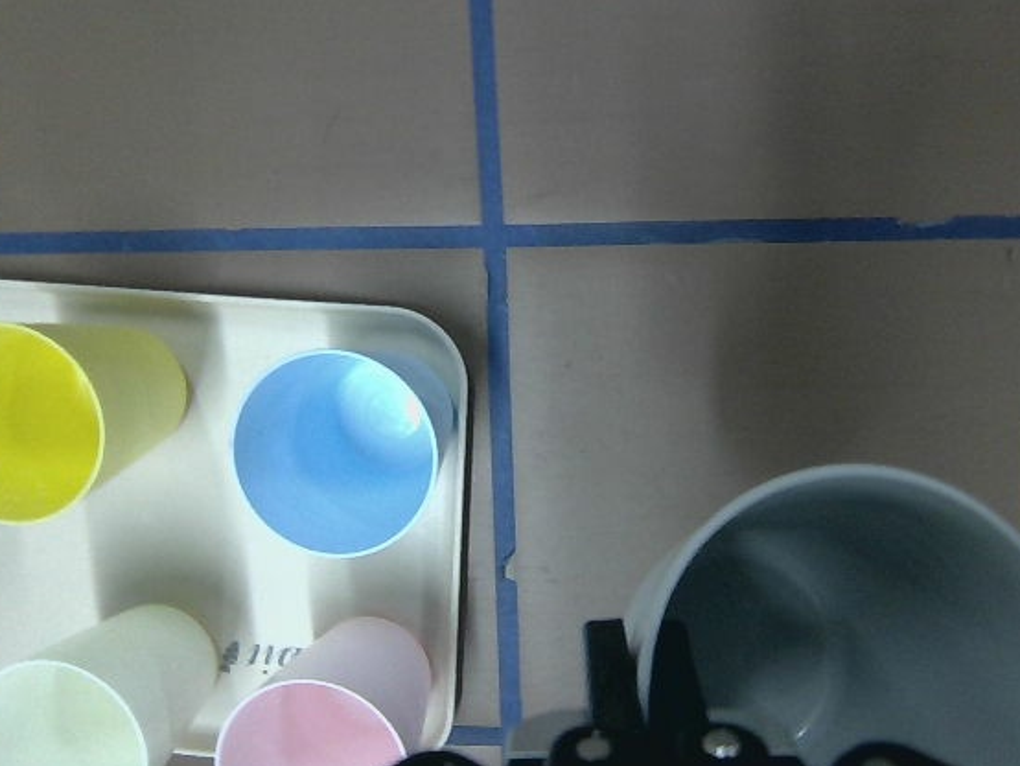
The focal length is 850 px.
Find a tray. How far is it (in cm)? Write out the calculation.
Pixel: (166, 531)
Endpoints: (204, 755), (223, 297)
Size in pixels = √((223 - 204)² + (755 - 297)²) = 458 px
Real size ≈ 22.3 cm
Depth = focal length · real size / size in pixels = 850 · 22.3 / 458 = 41.4 cm
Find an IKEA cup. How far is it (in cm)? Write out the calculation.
Pixel: (109, 411)
Endpoints: (79, 324), (79, 498)
Size in pixels = 498 - 324 = 174 px
Real size ≈ 6.8 cm
Depth = focal length · real size / size in pixels = 850 · 6.8 / 174 = 33.2 cm
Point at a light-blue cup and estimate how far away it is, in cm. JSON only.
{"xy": [337, 429], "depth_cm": 38.0}
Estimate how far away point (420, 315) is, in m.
0.373
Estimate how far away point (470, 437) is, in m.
0.394
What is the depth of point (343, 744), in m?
0.382
